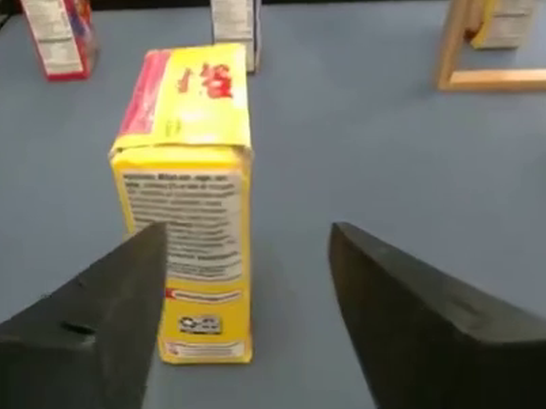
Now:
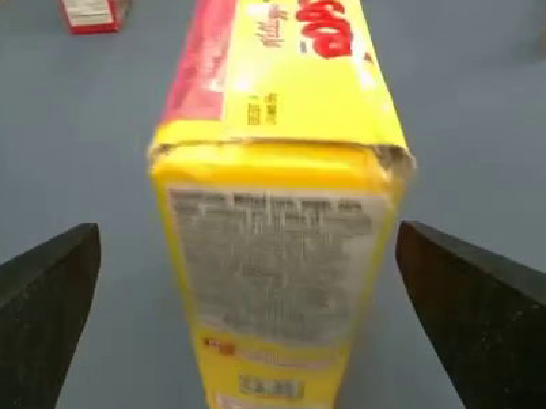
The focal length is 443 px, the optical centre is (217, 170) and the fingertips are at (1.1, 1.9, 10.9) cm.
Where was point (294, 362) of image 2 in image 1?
[212, 296]
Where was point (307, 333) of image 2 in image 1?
[215, 270]
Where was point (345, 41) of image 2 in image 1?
[226, 88]
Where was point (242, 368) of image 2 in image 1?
[179, 308]
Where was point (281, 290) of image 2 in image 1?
[193, 235]
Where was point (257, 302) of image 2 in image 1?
[180, 247]
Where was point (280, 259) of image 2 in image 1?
[188, 214]
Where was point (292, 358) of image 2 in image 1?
[210, 293]
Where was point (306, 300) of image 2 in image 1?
[208, 242]
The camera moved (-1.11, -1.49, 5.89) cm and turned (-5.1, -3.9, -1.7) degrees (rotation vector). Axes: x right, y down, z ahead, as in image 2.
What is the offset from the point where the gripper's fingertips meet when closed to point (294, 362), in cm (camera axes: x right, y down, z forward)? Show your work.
Match in image 1: (212, 296)
Lens distortion: small
Corrected for the turn = (212, 296) rotated by (5.1, 3.9, 1.7) degrees = (239, 255)
Parallax in y = 255 - 362 = -107 px
Pixels from centre = 255 - 170 = 85 px
Depth = (focal length * move down - pixels from centre * move ahead) / parallax = (443 * (-1.49) - 85 * 5.89) / (-107) = (-660.07 - 500.65) / (-107) = -1160.72 / (-107) = 10.8 cm
Right of the camera = (x - centre x) * depth / focal length = (294 - 217) * 10.8 / 443 = 1.9 cm
Down from the camera = (y - centre y) * depth / focal length = (362 - 170) * 10.8 / 443 = 4.7 cm
From the fingertips = (right, down, depth) - fingertips = (1.9, 4.7, 10.8) - (1.1, 1.9, 10.9) = (0.8, 2.8, -0.1) cm
Between the fingers? no
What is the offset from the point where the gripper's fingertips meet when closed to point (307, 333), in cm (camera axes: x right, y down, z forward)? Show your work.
Match in image 1: (215, 270)
Lens distortion: small
Corrected for the turn = (215, 270) rotated by (5.1, 3.9, 1.7) degrees = (243, 230)
Parallax in y = 230 - 333 = -103 px
Pixels from centre = 230 - 170 = 60 px
Depth = (focal length * move down - pixels from centre * move ahead) / parallax = (443 * (-1.49) - 60 * 5.89) / (-103) = (-660.07 - 353.4) / (-103) = -1013.47 / (-103) = 9.8 cm
Right of the camera = (x - centre x) * depth / focal length = (307 - 217) * 9.8 / 443 = 2.0 cm
Down from the camera = (y - centre y) * depth / focal length = (333 - 170) * 9.8 / 443 = 3.6 cm
From the fingertips = (right, down, depth) - fingertips = (2.0, 3.6, 9.8) - (1.1, 1.9, 10.9) = (0.9, 1.7, -1.1) cm
Between the fingers? maybe
